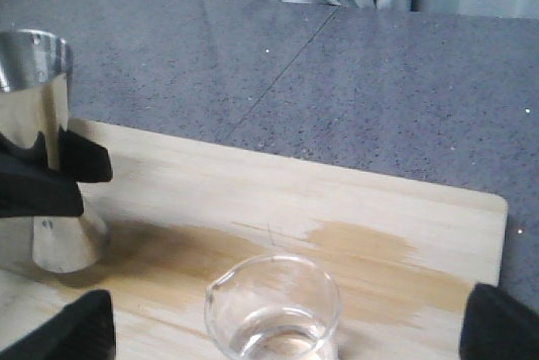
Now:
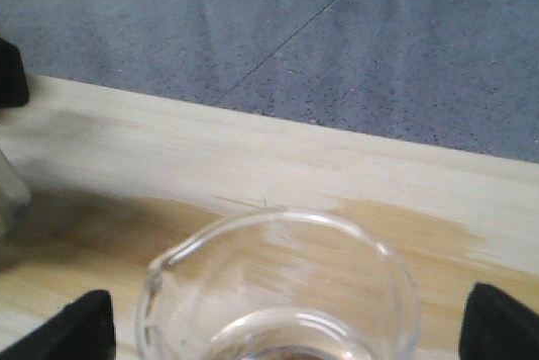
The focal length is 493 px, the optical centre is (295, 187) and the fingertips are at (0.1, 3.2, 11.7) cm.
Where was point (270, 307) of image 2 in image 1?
[269, 305]
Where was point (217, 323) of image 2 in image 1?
[242, 315]
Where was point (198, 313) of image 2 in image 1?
[232, 311]
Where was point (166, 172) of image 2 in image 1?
[197, 204]
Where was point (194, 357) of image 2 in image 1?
[231, 333]
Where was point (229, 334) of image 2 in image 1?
[249, 320]
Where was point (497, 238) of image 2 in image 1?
[424, 247]
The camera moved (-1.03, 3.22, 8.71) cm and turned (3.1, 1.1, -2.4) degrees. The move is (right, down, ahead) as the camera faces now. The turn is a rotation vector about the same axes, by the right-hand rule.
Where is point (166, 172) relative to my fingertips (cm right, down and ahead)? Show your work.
Match in image 1: (197, 204)
Lens distortion: small
Corrected for the turn = (197, 204) rotated by (-3.1, -1.1, 2.4) degrees = (186, 227)
Shift in y = 227 - 172 = 55 px
Pixels from centre = 227 - 187 = 40 px
Depth = (focal length * move down - pixels from centre * move ahead) / shift = (493 * 3.22 - 40 * 8.71) / 55 = (1587.46 - 348.4) / 55 = 1239.06 / 55 = 22.5 cm
Right of the camera = (x - centre x) * depth / focal length = (166 - 295) * 22.5 / 493 = -5.9 cm
Down from the camera = (y - centre y) * depth / focal length = (172 - 187) * 22.5 / 493 = -0.7 cm
From the fingertips = (right, down, depth) - fingertips = (-5.9, -0.7, 22.5) - (0.1, 3.2, 11.7) = (-6.0, -3.9, 10.8) cm
Between the fingers? no
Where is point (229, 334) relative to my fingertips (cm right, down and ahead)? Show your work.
Match in image 1: (249, 320)
Lens distortion: small
Corrected for the turn = (249, 320) rotated by (-3.1, -1.1, 2.4) degrees = (232, 347)
Shift in y = 347 - 334 = 13 px
Pixels from centre = 347 - 187 = 160 px
Depth = (focal length * move down - pixels from centre * move ahead) / shift = (493 * 3.22 - 160 * 8.71) / 13 = (1587.46 - 1393.6) / 13 = 193.86 / 13 = 14.9 cm
Right of the camera = (x - centre x) * depth / focal length = (229 - 295) * 14.9 / 493 = -2.0 cm
Down from the camera = (y - centre y) * depth / focal length = (334 - 187) * 14.9 / 493 = 4.4 cm
From the fingertips = (right, down, depth) - fingertips = (-2.0, 4.4, 14.9) - (0.1, 3.2, 11.7) = (-2.1, 1.2, 3.2) cm
Between the fingers? no
